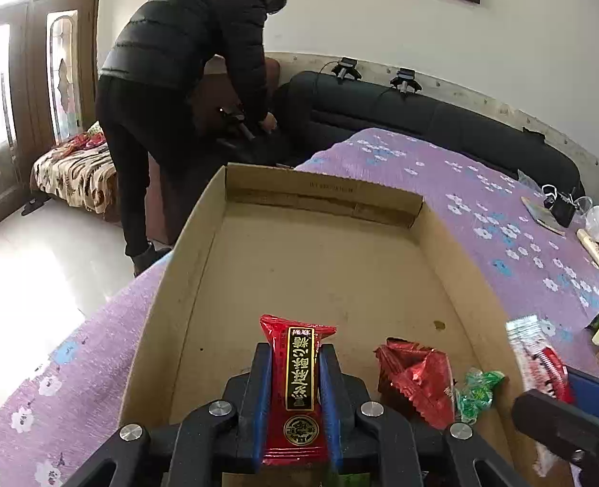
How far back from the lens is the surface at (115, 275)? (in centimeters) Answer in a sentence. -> In camera coordinates, the surface at (115, 275) has a depth of 117.2 cm.
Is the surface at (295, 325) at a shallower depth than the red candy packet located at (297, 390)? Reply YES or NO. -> NO
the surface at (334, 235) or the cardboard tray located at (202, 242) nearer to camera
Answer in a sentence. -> Weighing the surface at (334, 235) against the cardboard tray located at (202, 242) for camera distance, the nearer is the cardboard tray located at (202, 242).
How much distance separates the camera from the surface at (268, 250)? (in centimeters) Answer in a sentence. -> Relative to the camera, the surface at (268, 250) sits at a depth of 22.2 cm.
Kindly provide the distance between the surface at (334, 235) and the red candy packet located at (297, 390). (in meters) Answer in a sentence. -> In the real scene, the surface at (334, 235) and the red candy packet located at (297, 390) are separated by 0.170 m, point to point.
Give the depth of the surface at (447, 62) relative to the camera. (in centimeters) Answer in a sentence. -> The z-distance from the camera to the surface at (447, 62) is 130.2 cm.
